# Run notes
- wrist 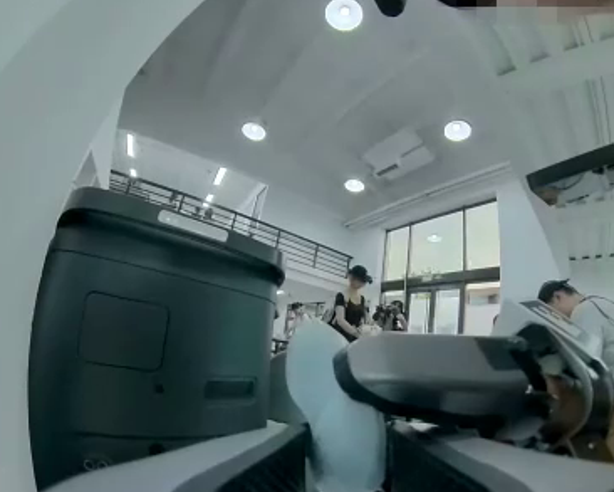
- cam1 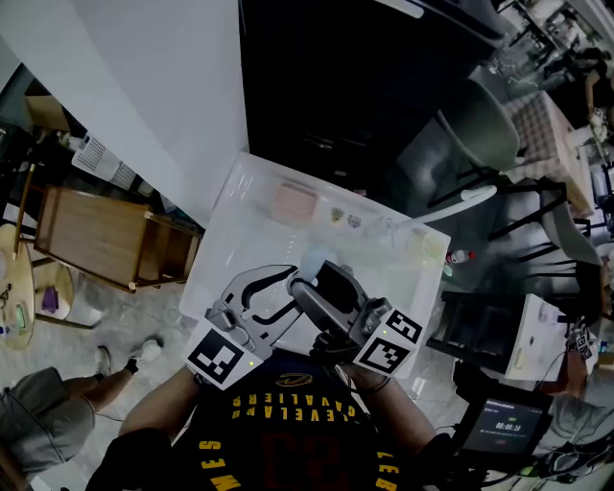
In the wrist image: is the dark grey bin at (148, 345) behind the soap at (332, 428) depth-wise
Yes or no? yes
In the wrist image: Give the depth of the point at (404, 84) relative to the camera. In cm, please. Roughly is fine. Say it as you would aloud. three hundred fifty-one centimetres
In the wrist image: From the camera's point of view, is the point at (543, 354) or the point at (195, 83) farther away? the point at (195, 83)
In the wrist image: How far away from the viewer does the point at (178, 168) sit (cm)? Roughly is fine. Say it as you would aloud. five hundred ten centimetres
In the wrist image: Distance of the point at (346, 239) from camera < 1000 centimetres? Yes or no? yes
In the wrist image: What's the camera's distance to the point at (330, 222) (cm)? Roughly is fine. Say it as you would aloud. six hundred sixty-three centimetres
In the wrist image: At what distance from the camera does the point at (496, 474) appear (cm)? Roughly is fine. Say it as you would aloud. four centimetres
